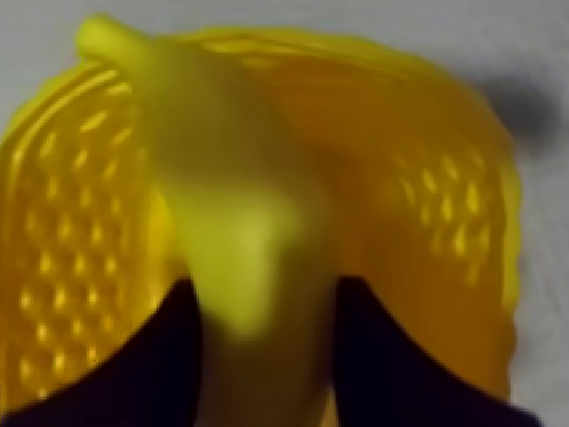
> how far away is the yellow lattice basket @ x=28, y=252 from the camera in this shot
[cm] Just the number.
19
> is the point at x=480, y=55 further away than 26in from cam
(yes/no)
no
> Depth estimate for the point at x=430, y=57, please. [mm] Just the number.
282
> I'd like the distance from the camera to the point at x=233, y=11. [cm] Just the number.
29
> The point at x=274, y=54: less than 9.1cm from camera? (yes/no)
no
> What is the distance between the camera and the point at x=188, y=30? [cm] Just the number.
29
